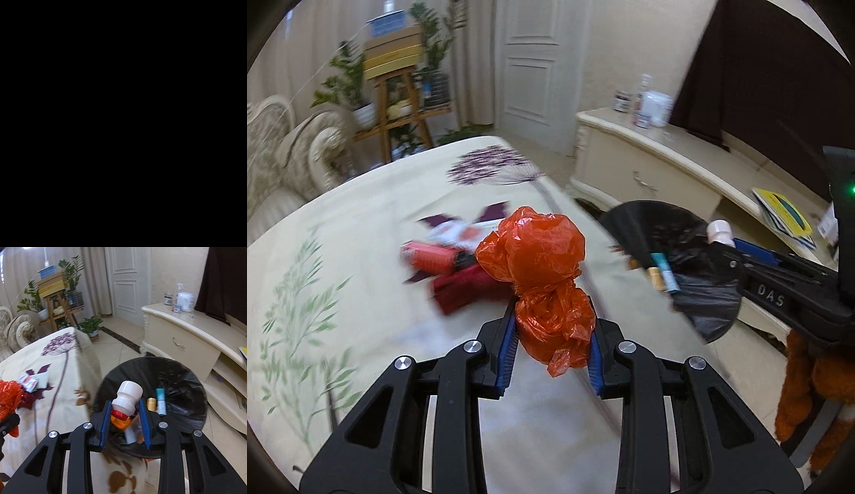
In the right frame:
Query: Tell me the distance from the viewpoint to the dark red cloth near column 463, row 289. Use centimeters. Use a full sentence.
Result: Seen from the camera, the dark red cloth near column 463, row 289 lies at a depth of 15.2 cm.
Query: Range to the red can near column 429, row 258, in centimeters? Use a full sentence.
Result: By my estimate, the red can near column 429, row 258 is 16.7 cm from the camera.
Query: I want the depth gap: how far behind the crumpled orange plastic bag near column 543, row 274 is the floral tablecloth near column 361, row 227, in centimeters? Use a full sentence.
Result: The distance from the camera to the floral tablecloth near column 361, row 227 exceeds that to the crumpled orange plastic bag near column 543, row 274 by 11.4 cm.
